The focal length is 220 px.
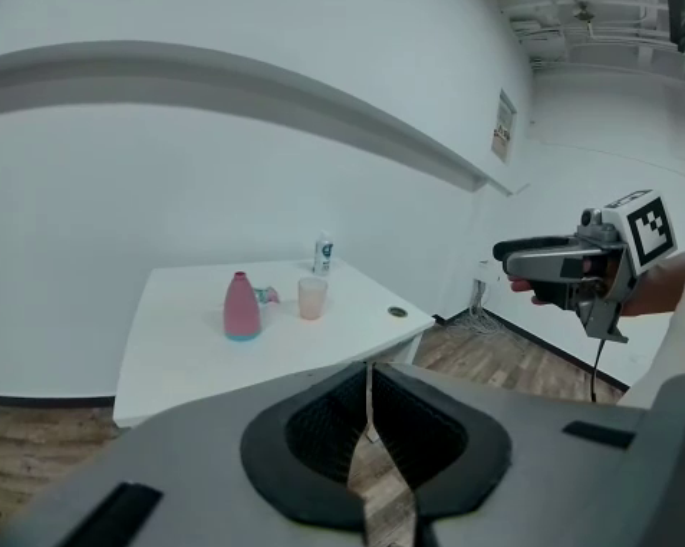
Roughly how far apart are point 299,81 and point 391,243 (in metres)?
0.988

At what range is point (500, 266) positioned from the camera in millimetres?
1846

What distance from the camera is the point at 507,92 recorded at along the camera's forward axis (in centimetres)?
115.7

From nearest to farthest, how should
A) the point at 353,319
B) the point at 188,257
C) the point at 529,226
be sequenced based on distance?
1. the point at 353,319
2. the point at 188,257
3. the point at 529,226

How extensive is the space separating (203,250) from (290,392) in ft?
2.979

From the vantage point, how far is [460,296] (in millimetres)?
2054

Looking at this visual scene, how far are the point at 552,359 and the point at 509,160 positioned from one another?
2023 mm

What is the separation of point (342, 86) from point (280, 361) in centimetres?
92.2

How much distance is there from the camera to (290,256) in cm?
101.2

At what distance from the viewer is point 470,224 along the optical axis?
175.0 cm

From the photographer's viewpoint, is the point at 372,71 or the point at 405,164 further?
the point at 405,164

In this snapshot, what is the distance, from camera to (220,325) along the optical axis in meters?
0.510

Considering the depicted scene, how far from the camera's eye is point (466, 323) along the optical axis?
2.052 m

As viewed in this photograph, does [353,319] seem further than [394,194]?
No

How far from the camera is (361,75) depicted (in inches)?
26.28

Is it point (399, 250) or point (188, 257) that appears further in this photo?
point (399, 250)

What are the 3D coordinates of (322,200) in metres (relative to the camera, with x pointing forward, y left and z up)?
(0.983, 0.098, 0.342)

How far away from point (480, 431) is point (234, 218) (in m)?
0.945

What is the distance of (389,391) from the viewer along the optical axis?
0.300ft

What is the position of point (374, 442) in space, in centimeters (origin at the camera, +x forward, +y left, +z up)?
(93.0, -13.4, -84.7)

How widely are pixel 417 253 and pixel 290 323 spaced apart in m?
1.179

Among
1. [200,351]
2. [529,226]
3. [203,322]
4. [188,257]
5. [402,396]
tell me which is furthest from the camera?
[529,226]

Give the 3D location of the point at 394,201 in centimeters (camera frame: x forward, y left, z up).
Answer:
(120.4, -29.9, 42.3)
